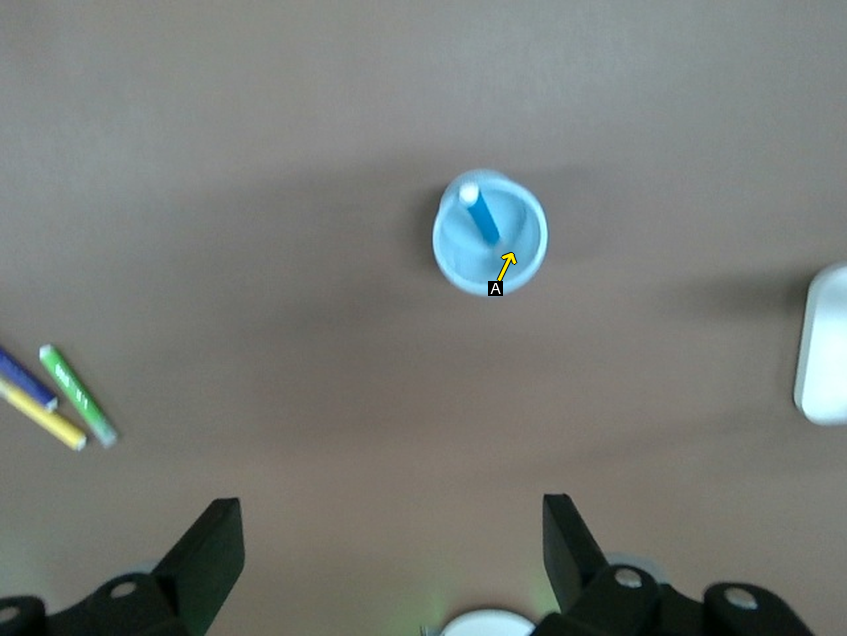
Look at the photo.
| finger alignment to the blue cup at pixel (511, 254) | right 9.1 cm, then up 8.3 cm |
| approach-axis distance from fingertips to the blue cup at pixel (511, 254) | 31.4 cm |
